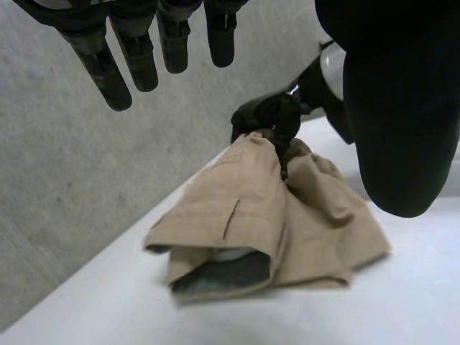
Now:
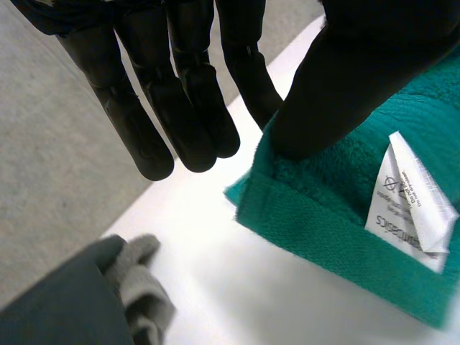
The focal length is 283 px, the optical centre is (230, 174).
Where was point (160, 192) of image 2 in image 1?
[37, 326]
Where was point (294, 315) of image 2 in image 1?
out of view
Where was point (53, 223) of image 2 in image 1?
out of view
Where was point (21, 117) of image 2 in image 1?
out of view
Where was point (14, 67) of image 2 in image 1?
out of view
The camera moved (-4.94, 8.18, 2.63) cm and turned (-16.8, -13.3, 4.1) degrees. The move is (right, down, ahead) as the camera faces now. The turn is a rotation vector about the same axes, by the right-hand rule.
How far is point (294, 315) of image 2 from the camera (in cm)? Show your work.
Same point in image 1: out of view, so can't triangulate
Depth by eye ≈ 19.9 cm
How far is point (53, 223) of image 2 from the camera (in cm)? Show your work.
Same point in image 1: out of view, so can't triangulate
Depth by eye ≈ 56.2 cm
